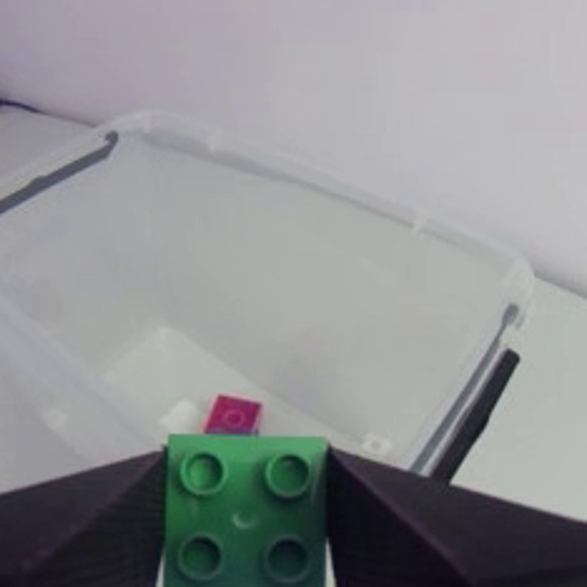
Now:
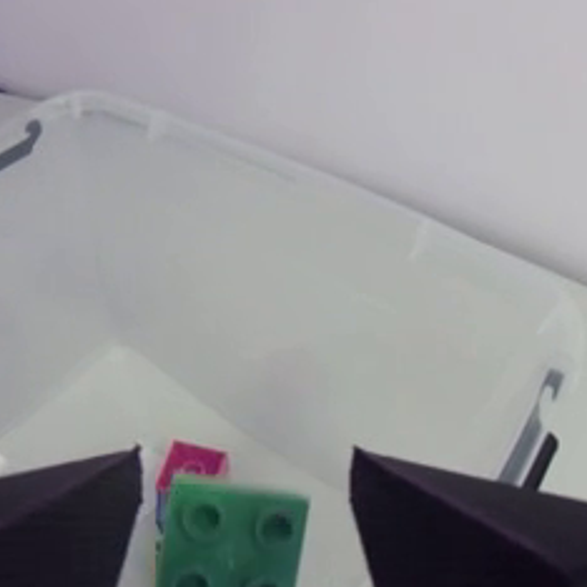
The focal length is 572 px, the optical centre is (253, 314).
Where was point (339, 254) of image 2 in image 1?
[355, 238]
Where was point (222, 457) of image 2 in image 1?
[258, 407]
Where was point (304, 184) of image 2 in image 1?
[330, 185]
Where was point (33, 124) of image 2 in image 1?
[112, 134]
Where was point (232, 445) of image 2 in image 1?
[263, 399]
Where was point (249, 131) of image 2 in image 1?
[268, 153]
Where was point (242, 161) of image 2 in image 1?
[282, 169]
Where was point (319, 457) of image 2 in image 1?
[335, 411]
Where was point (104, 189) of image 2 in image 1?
[164, 190]
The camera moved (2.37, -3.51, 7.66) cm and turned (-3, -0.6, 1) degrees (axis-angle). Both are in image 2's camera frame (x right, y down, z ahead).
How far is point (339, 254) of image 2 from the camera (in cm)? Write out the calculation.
Match in image 1: (355, 238)
Lens distortion: small
Without the rotation = (355, 238) rotated by (3, 0.6, -1) degrees = (360, 205)
Disparity in y = 205 − 254 = -49 px
Pixels from centre = 205 − 314 = -109 px
Depth = (focal length × move down − pixels from centre × move ahead) ÷ disparity = (572 × (-3.51) − (-109) × 7.66) ÷ (-49) = (-2007.72 − (-834.94)) ÷ (-49) = -1172.78 ÷ (-49) = 23.9 cm
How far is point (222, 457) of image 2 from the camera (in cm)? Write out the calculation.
Match in image 1: (258, 407)
Lens distortion: small
Without the rotation = (258, 407) rotated by (3, 0.6, -1) degrees = (265, 376)
Disparity in y = 376 − 457 = -81 px
Pixels from centre = 376 − 314 = 62 px
Depth = (focal length × move down − pixels from centre × move ahead) ÷ disparity = (572 × (-3.51) − 62 × 7.66) ÷ (-81) = (-2007.72 − 474.92) ÷ (-81) = -2482.64 ÷ (-81) = 30.6 cm
